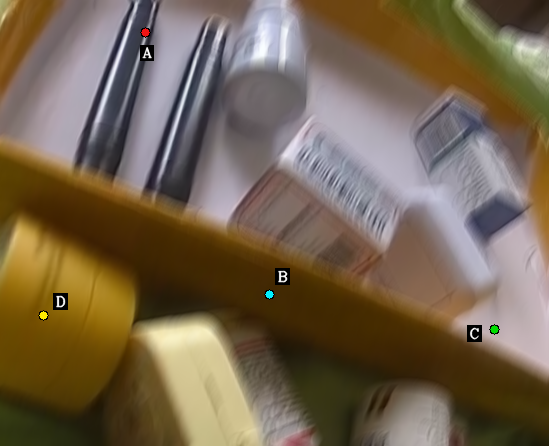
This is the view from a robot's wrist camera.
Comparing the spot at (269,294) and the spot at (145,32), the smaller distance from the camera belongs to the spot at (269,294).
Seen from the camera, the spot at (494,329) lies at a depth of 24.2 centimeters.
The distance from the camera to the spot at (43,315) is 9.6 centimeters.
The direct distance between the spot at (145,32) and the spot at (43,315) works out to 14.5 centimeters.
